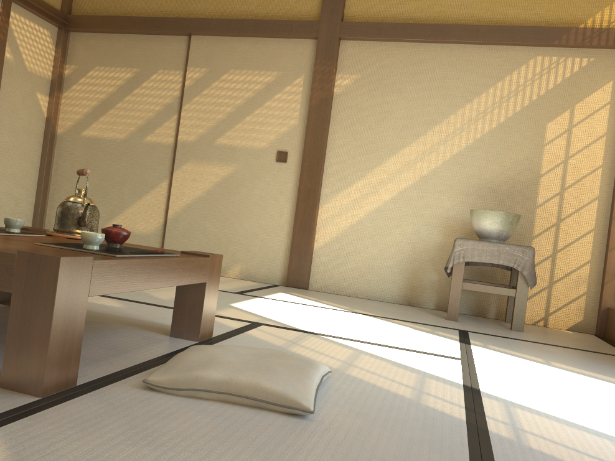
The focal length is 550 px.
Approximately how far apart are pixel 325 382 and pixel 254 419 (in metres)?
0.48

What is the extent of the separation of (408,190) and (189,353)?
3322 mm

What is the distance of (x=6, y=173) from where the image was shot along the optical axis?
16.9 ft

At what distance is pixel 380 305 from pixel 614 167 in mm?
2106

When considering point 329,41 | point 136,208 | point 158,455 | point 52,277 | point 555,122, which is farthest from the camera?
point 136,208

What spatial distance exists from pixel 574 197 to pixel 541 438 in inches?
129

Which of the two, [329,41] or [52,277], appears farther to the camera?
[329,41]

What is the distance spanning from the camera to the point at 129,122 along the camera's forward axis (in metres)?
5.42

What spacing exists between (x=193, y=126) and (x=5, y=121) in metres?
1.71

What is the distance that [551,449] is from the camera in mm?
1466

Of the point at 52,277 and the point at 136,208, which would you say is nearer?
the point at 52,277

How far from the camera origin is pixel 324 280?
4.84 meters

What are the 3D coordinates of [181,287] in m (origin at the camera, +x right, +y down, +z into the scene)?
(-0.51, 0.23, 2.22)

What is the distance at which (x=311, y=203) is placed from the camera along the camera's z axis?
4814 millimetres

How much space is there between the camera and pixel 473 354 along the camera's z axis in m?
2.70

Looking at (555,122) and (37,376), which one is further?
(555,122)

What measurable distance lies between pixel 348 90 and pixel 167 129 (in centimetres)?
180

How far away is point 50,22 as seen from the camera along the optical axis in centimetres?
540

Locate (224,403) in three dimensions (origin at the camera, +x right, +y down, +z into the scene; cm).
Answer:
(-22, 47, 149)

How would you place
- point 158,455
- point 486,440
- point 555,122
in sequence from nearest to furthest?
point 158,455 → point 486,440 → point 555,122

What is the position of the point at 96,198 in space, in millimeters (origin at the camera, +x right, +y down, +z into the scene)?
(-2097, -322, 5483)

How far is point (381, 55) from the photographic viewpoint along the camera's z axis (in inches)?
188

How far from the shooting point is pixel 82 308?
1.46 meters
